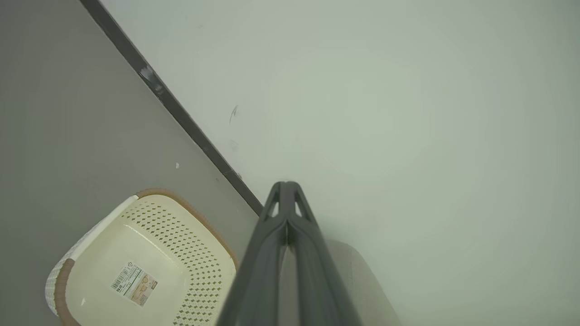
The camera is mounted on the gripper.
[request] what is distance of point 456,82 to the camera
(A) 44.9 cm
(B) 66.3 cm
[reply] A
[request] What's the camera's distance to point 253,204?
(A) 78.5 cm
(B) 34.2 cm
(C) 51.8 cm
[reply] A
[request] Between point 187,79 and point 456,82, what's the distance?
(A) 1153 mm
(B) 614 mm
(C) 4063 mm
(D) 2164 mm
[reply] B
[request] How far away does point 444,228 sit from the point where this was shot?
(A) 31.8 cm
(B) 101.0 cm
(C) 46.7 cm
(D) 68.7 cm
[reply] D
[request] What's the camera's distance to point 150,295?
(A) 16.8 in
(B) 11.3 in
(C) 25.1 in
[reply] A
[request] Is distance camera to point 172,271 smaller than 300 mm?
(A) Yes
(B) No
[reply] B
